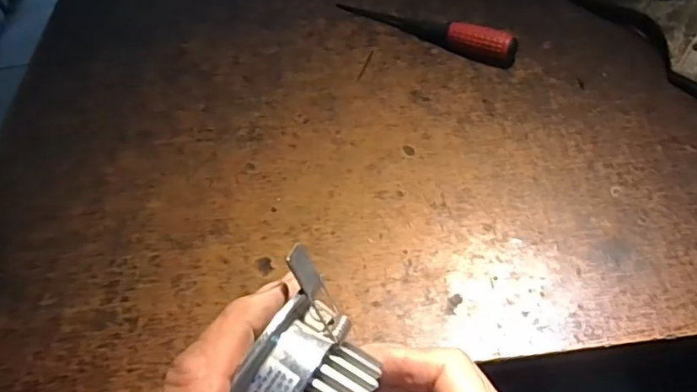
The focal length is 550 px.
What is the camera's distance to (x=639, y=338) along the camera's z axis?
314 millimetres

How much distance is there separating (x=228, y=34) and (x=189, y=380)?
36.8 cm

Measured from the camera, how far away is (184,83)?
1.539 ft

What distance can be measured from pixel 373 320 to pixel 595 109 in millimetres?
233

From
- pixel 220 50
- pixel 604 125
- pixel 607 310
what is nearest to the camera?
pixel 607 310

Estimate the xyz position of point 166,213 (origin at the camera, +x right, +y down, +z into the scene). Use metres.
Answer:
(-0.121, 0.010, 0.399)

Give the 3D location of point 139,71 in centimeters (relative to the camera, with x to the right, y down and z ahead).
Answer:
(-17.5, -10.9, 48.9)

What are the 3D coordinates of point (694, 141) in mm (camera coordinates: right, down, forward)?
(257, -40, 381)

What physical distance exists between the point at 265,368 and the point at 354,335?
0.125 m

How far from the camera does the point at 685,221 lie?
0.349 metres

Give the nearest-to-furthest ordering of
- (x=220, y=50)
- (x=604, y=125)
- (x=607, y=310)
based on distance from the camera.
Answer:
(x=607, y=310) → (x=604, y=125) → (x=220, y=50)

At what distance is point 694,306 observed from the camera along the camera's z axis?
31.8 centimetres

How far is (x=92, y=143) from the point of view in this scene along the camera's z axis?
44.2 centimetres

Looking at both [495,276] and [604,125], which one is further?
[604,125]

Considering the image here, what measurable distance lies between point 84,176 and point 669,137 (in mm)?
428

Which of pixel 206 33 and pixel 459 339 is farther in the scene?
pixel 206 33

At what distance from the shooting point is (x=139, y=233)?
0.393 m

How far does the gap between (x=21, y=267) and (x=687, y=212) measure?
437 millimetres

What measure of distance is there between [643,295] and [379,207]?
17.5 cm

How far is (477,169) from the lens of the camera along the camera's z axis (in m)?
0.388

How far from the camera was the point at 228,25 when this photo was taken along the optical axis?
19.99 inches

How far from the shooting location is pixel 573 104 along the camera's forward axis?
0.410 m

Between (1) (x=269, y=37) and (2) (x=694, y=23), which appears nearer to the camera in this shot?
(2) (x=694, y=23)
